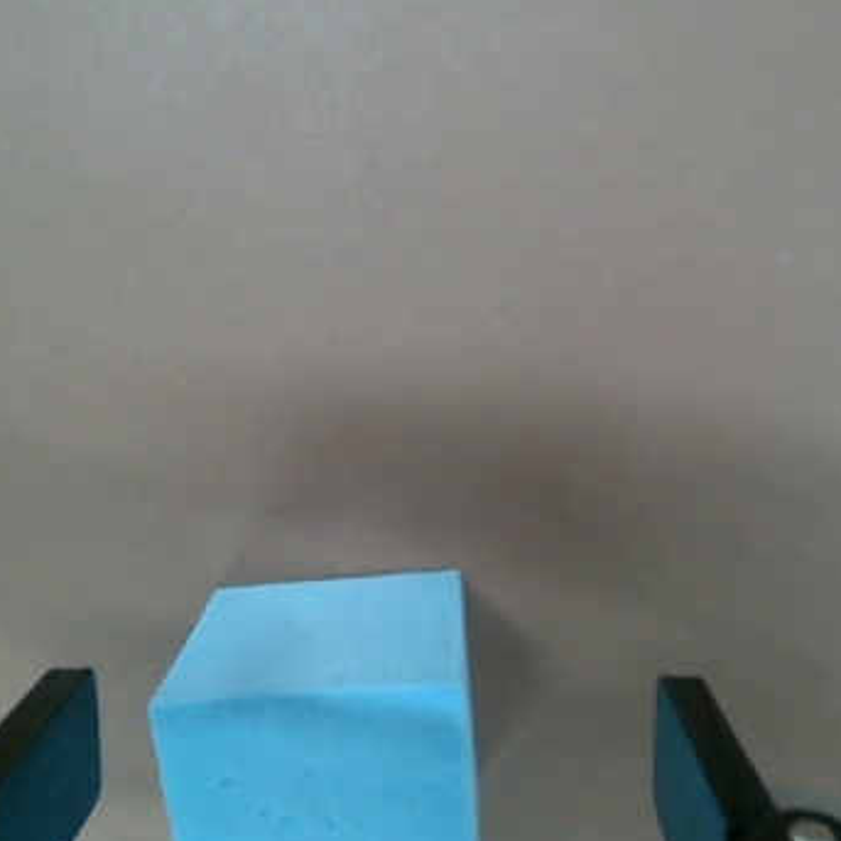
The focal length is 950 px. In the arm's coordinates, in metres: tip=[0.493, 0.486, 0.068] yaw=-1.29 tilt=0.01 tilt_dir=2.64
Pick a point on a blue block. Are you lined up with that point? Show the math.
Blue block: at (319, 753)
Where the gripper would land: (404, 553)
Offset right in the picture ≈ -0.014 m
Offset up in the picture ≈ -0.018 m
Picture right, in the arm's axes = (cos(yaw), sin(yaw)) = (cos(-1.29), sin(-1.29)) = (0.277, -0.961)
Picture up, in the arm's axes = (-sin(yaw), cos(yaw)) = (0.961, 0.277)
Move = offset right × picture right + offset up × picture up = -0.014 × (0.277, -0.961) + (-0.018) × (0.961, 0.277) = (-0.021, 0.008) m
Target = tip + move = (0.493, 0.486) + (-0.021, 0.008) = (0.472, 0.494) m
Length of the move = √((-0.021)² + 0.008²) = 0.022 m
Lined up (within 0.02 m)? 0.022 ≥ 0.02, so no
